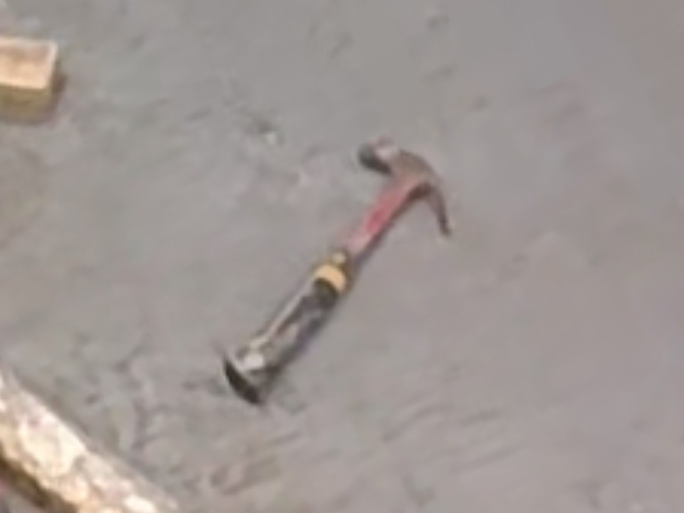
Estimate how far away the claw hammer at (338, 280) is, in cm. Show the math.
Edge pixels: (418, 153), (256, 403)
Physical size across the view ≈ 24.7 cm
Apparent size = √((418 − 256)² + (403 − 153)²) = 298 px
Focal length ≈ 1890 px
Distance from the camera = focal length × physical size ÷ apparent size = 1890 × 24.7 ÷ 298 = 156.7 cm
